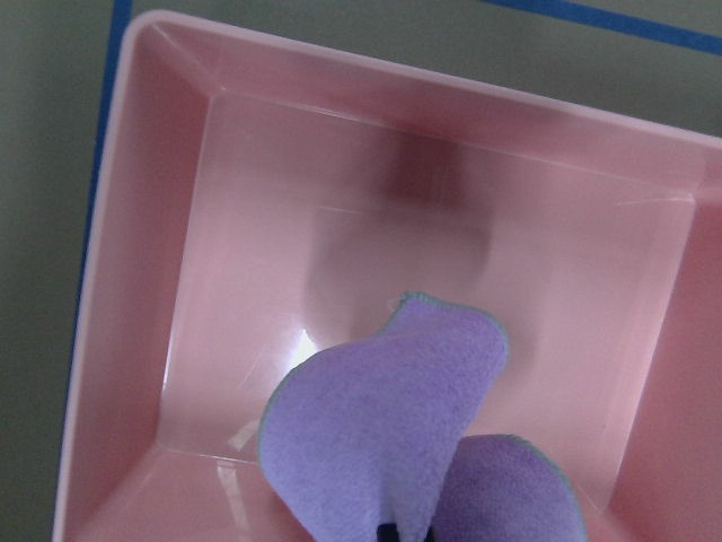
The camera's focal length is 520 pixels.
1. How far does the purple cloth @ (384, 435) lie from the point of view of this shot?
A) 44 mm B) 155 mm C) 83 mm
B) 155 mm
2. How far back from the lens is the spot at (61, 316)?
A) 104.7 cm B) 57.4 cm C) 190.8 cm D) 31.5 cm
D) 31.5 cm
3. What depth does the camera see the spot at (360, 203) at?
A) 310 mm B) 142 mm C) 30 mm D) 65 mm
A) 310 mm
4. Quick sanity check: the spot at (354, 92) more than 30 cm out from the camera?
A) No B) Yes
A) No
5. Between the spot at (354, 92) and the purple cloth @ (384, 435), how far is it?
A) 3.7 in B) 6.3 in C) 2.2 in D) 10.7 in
B) 6.3 in
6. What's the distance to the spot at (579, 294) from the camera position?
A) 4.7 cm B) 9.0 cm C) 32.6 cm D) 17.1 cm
C) 32.6 cm
